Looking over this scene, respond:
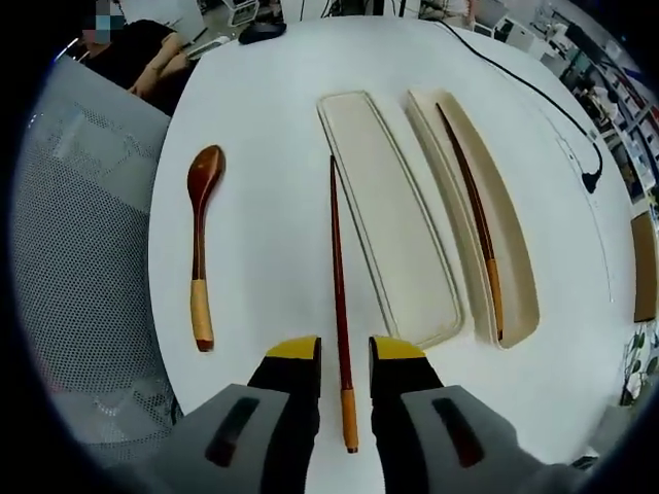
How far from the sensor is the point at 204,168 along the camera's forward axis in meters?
0.16

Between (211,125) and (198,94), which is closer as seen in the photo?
(211,125)

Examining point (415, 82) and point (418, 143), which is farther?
point (415, 82)

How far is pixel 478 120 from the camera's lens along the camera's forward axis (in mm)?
186

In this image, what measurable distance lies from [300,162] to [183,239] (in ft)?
0.40

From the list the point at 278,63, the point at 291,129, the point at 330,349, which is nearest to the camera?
the point at 330,349

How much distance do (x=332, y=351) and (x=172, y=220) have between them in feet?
0.58

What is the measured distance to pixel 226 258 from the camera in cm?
14.7

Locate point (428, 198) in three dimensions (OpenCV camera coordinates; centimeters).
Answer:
(6.9, -3.3, 15.7)

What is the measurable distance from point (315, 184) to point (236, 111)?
0.15 m

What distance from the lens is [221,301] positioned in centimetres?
13.8

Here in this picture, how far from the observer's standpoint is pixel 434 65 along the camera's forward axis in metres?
0.22

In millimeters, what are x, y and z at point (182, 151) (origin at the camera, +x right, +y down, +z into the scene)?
(-176, -99, 181)

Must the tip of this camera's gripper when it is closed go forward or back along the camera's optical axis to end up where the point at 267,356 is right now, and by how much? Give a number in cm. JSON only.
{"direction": "back", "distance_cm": 4.5}

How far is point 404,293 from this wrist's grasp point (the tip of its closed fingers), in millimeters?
39

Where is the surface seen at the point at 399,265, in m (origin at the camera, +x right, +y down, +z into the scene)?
(0.040, 0.017, 0.143)

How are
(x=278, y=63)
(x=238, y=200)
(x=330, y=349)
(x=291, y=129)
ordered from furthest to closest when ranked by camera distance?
(x=278, y=63) → (x=291, y=129) → (x=238, y=200) → (x=330, y=349)

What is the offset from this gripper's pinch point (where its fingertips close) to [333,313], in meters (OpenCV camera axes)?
(-0.016, -0.008, 0.008)

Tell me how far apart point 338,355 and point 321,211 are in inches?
3.98

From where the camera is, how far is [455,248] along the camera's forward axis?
145mm

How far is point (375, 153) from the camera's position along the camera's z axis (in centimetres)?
16.9

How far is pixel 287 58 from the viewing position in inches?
8.99

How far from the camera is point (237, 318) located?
0.14m

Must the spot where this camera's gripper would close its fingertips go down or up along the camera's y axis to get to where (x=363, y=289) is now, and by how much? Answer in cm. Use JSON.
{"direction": "up", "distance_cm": 2.3}

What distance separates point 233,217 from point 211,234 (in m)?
0.02

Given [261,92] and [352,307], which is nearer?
[352,307]

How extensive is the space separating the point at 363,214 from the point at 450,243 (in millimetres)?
68
